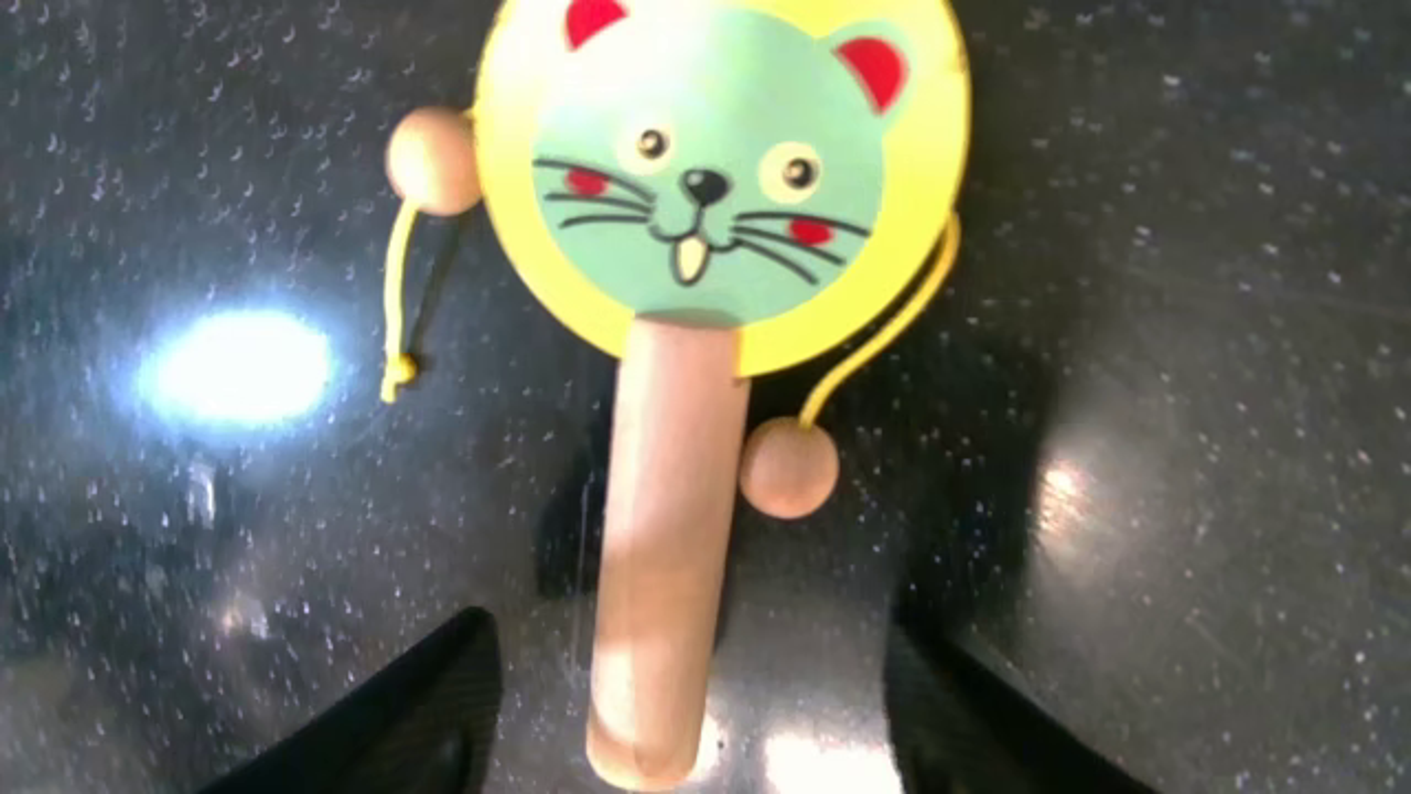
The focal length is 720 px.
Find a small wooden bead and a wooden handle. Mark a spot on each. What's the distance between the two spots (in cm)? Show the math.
Small wooden bead: pixel (790, 453), depth ~ 8.4 cm
Wooden handle: pixel (684, 395), depth ~ 7.7 cm
Difference in the image plane ~ 1.4 cm
Depth difference = 8.4 - 7.7 = 0.7 cm
Total distance = sqrt(difference in the image plane**2 + depth difference**2) = sqrt(1.4**2 + 0.7**2) = 1.6 cm
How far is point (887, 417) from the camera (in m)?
0.09
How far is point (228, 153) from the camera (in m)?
0.09
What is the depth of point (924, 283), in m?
0.08
